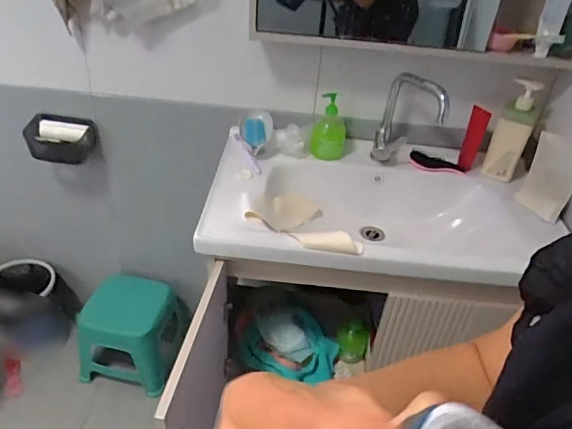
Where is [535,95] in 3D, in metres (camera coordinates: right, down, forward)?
(0.527, -0.251, 1.006)

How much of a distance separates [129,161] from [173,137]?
131 millimetres

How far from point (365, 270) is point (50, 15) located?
0.848 meters

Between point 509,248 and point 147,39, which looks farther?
point 147,39

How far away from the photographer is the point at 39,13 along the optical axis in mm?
1026

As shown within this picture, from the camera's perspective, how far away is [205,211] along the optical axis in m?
0.934

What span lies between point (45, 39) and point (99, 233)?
20.49 inches

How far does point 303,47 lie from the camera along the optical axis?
3.213 feet

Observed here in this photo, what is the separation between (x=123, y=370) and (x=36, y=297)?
1.207ft

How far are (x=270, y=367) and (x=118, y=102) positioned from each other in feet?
2.429

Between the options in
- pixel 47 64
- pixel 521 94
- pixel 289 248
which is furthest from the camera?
pixel 47 64

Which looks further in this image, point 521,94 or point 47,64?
point 47,64

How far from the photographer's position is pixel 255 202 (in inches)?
40.79

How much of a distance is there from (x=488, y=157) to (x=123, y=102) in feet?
2.893

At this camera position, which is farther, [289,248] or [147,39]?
[147,39]

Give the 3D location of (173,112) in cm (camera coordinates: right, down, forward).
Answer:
(-27.7, -25.2, 117.9)

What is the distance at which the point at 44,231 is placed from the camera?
4.760 feet

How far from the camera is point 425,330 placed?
3.198 feet

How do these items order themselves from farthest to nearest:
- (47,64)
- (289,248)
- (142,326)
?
(142,326) > (47,64) > (289,248)

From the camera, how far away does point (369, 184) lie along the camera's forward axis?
114.5 centimetres

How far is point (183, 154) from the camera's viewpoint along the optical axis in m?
1.266

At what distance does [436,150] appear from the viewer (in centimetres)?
116.6

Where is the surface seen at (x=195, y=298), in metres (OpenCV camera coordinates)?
(-0.297, 0.275, 1.567)
